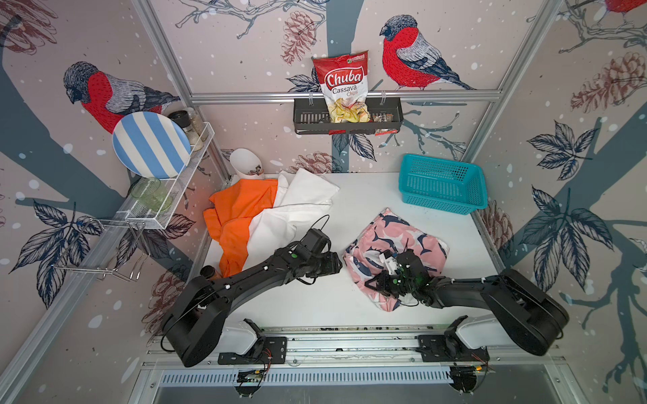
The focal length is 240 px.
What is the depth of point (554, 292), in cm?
76.5
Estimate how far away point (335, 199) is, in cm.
113.7
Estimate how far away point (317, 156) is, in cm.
122.0
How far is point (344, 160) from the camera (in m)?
1.24
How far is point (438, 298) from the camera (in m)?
0.64
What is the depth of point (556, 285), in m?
0.76
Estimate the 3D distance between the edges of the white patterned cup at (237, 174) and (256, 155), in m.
0.12
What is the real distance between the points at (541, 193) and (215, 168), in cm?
132.2
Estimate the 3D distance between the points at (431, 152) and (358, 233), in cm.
57.3
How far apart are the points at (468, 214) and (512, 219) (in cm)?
15.9
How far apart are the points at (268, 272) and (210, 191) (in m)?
0.79
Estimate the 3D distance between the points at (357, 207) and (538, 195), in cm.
63.8
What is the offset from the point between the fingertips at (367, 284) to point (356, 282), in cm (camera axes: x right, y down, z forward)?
-3.7, -0.6, 0.3
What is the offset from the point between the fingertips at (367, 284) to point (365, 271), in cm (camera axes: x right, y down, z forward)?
-1.1, -5.4, -2.9
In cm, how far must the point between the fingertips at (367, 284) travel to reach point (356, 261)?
10.3
